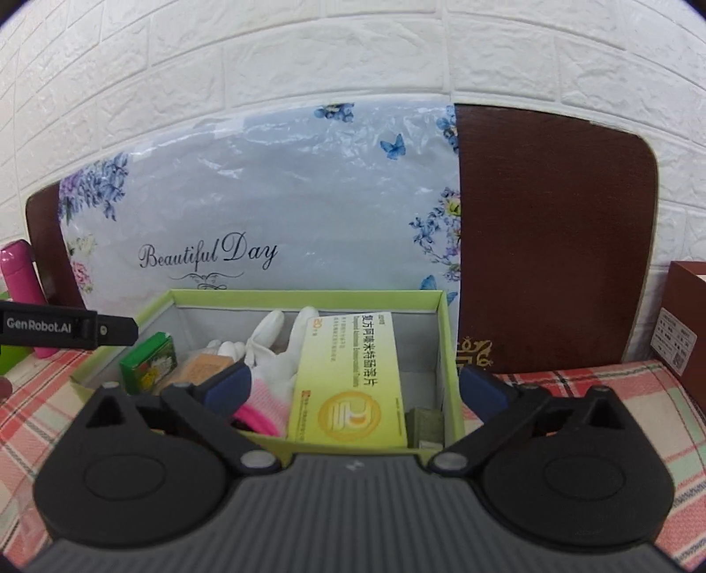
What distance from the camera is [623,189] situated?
212 millimetres

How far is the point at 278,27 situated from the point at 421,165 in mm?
186

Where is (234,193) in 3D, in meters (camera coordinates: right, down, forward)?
(-0.104, -0.080, 0.267)

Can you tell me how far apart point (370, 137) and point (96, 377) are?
299 millimetres

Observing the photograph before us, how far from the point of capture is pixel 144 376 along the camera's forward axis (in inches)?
9.23

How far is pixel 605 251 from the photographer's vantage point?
23.6 cm

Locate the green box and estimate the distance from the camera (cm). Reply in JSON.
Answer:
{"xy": [150, 368], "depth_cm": 24.4}

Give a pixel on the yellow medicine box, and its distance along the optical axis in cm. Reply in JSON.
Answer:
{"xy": [349, 379], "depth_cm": 20.1}

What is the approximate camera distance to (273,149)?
249 millimetres

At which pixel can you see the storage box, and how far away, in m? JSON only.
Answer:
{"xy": [309, 295], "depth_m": 0.285}

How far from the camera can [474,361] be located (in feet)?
0.98

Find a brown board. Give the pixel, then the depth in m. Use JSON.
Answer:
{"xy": [552, 229], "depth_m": 0.240}

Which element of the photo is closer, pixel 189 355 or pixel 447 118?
pixel 447 118

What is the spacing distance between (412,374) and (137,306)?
326 millimetres

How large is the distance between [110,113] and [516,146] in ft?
1.42

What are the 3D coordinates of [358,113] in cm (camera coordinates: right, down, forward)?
(0.4, -13.3, 23.1)

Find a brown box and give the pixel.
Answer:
[684, 326]

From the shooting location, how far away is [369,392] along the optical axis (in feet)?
0.62

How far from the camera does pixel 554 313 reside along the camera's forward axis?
0.875 feet

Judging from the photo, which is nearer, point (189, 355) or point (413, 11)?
point (413, 11)

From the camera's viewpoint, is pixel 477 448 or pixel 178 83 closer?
pixel 477 448

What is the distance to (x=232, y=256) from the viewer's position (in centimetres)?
29.0
